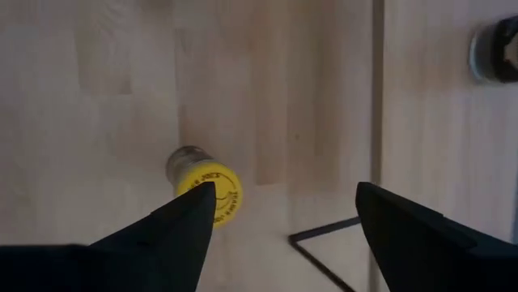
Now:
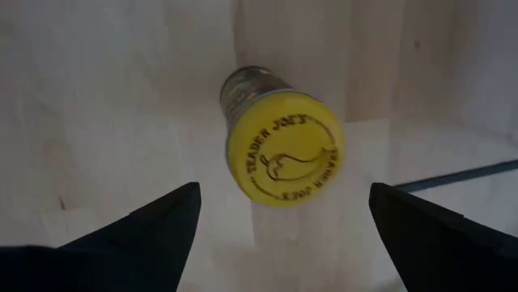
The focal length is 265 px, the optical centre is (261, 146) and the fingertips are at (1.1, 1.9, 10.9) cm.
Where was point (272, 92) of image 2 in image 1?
[201, 161]
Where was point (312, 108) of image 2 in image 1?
[222, 169]
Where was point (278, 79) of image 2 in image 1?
[206, 154]
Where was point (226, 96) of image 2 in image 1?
[171, 165]
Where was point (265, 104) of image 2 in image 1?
[197, 167]
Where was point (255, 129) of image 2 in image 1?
[191, 180]
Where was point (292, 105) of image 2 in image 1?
[212, 168]
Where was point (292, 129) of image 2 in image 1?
[212, 180]
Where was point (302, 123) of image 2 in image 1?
[217, 177]
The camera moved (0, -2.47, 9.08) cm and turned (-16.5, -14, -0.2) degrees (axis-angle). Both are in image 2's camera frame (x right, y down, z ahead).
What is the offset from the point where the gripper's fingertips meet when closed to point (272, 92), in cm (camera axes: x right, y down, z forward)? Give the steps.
Same point in image 1: (201, 161)
Lens distortion: small
Without the rotation = (201, 161) rotated by (16.5, 14, 0.2) degrees = (267, 84)
Disparity in y = 84 − 92 = -8 px, too small to triangulate
Estimated depth ≈ 10.4 cm
Right of the camera = (x − centre x) × depth ÷ focal length = (272 − 261) × 10.4 ÷ 265 = 0.4 cm
Down from the camera = (y − centre y) × depth ÷ focal length = (92 − 146) × 10.4 ÷ 265 = -2.1 cm
Offset = (right, down, depth) − fingertips = (0.4, -2.1, 10.4) − (1.1, 1.9, 10.9) = (-0.7, -4.0, -0.5) cm
If I closed now, would that point be between the fingertips? no
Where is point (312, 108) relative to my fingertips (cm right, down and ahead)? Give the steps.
Same point in image 1: (222, 169)
Lens distortion: small
Without the rotation = (222, 169) rotated by (16.5, 14, 0.2) degrees = (288, 92)
Disparity in x = 288 − 312 = -24 px
Pixels from centre = 288 − 261 = 27 px
Depth = (focal length × move right − pixels from centre × move ahead) ÷ disparity = (265 × 0 − 27 × 9.08) ÷ (-24) = (0 − 245.16) ÷ (-24) = -245.16 ÷ (-24) = 10.2 cm
Right of the camera = (x − centre x) × depth ÷ focal length = (312 − 261) × 10.2 ÷ 265 = 2.0 cm
Down from the camera = (y − centre y) × depth ÷ focal length = (108 − 146) × 10.2 ÷ 265 = -1.5 cm
Offset = (right, down, depth) − fingertips = (2.0, -1.5, 10.2) − (1.1, 1.9, 10.9) = (0.9, -3.4, -0.7) cm
If I closed now, would that point be between the fingertips? no
